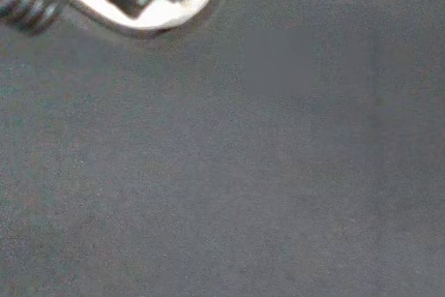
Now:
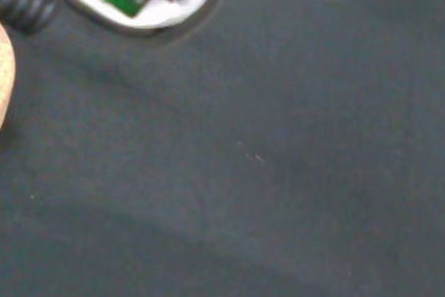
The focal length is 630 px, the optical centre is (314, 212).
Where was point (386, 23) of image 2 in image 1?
[331, 186]
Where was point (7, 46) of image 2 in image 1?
out of view
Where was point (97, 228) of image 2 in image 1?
out of view
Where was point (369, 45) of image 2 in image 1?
[311, 223]
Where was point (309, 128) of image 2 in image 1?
out of view
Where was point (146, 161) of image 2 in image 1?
out of view
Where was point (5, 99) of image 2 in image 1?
out of view
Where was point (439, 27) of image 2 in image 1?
[408, 165]
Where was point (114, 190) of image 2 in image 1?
out of view
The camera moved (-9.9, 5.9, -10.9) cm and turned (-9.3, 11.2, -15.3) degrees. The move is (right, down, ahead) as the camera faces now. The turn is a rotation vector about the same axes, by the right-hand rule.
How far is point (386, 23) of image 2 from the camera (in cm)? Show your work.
Match in image 1: (331, 186)
Lens distortion: small
Without the rotation = (331, 186) rotated by (9.3, -11.2, 15.3) degrees = (228, 71)
Parallax in x = 228 - 386 = -158 px
Pixels from centre = 228 - 314 = -86 px
Depth = (focal length × move right - pixels from centre × move ahead) / parallax = (630 × (-9.9) - (-86) × (-10.9)) / (-158) = (-6237 - 937.4) / (-158) = -7174.4 / (-158) = 45.4 cm
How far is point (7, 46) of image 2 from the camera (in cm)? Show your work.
Match in image 1: out of view, so can't triangulate
Depth by eye ≈ 27.0 cm
